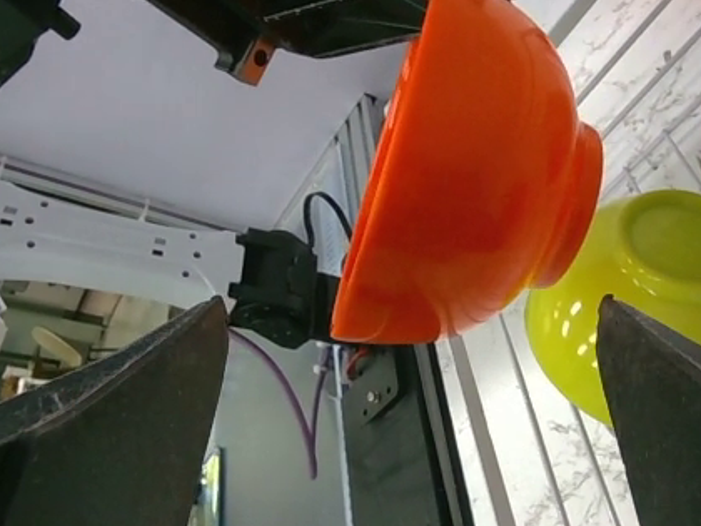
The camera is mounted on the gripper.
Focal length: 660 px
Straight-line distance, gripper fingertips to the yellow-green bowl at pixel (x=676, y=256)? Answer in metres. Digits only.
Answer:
0.135
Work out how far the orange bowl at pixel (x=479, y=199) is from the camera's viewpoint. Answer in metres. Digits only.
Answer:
0.152
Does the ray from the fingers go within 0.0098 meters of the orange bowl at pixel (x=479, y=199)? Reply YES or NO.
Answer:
NO
